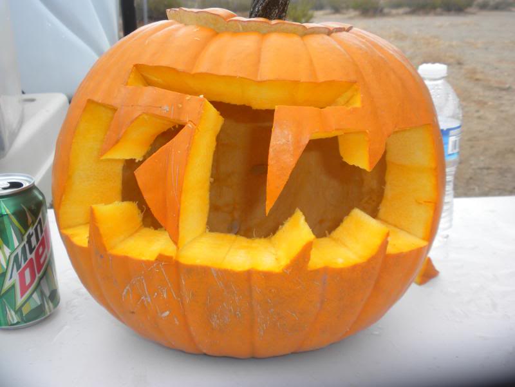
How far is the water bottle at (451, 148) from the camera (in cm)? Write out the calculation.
Edge pixels: (428, 63), (447, 237)
Real span ≈ 20.0 cm
Span in the image = sqrt((447 - 428)^2 + (237 - 63)^2) = 175 px
Focal length ≈ 550 px
Distance from the camera = focal length * real span / span in the image = 550 * 20.0 / 175 = 62.9 cm
